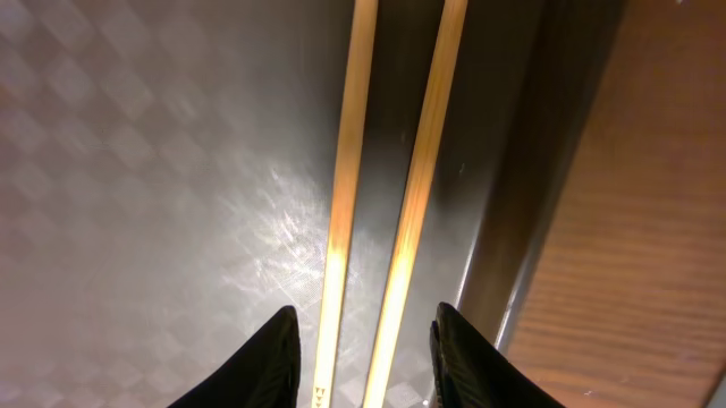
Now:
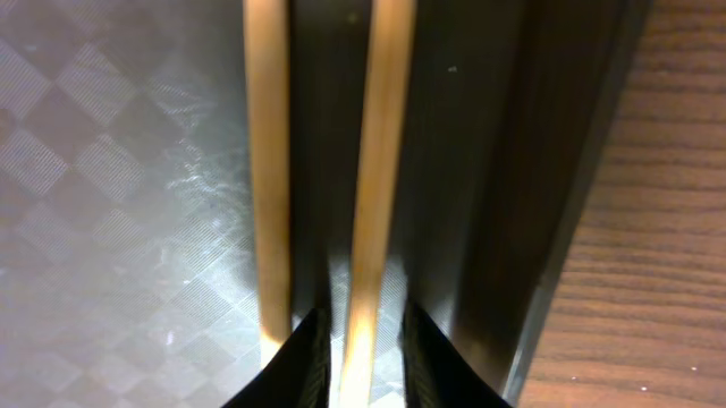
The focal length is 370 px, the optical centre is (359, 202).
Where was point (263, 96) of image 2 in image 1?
[343, 175]
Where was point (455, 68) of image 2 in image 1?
[463, 171]
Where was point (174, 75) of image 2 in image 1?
[284, 155]
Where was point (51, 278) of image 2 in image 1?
[174, 279]
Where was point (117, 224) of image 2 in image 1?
[228, 246]
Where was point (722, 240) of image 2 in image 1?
[640, 288]
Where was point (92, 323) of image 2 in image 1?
[195, 313]
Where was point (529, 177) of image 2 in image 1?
[508, 237]
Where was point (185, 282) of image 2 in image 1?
[267, 289]
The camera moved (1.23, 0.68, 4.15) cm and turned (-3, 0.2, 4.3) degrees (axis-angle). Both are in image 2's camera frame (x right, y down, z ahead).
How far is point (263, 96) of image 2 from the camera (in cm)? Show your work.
Match in image 1: (343, 175)
Lens distortion: small
With the camera's turn undone = (343, 175) rotated by (3, -0.2, -4.3) degrees = (339, 157)
Parallax in x = 339 - 263 = 76 px
Pixels from centre = 339 - 359 = -20 px
Depth = (focal length * move right - pixels from centre * move ahead) / parallax = (370 * 1.23 - (-20) * 4.15) / 76 = (455.1 - (-83)) / 76 = 538.1 / 76 = 7.1 cm
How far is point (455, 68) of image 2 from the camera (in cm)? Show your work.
Match in image 1: (463, 171)
Lens distortion: small
With the camera's turn undone = (463, 171) rotated by (3, -0.2, -4.3) degrees = (459, 144)
Parallax in y = 144 - 68 = 76 px
Pixels from centre = 144 - 202 = -58 px
Depth = (focal length * move down - pixels from centre * move ahead) / parallax = (370 * 0.68 - (-58) * 4.15) / 76 = (251.6 - (-240.7)) / 76 = 492.3 / 76 = 6.5 cm
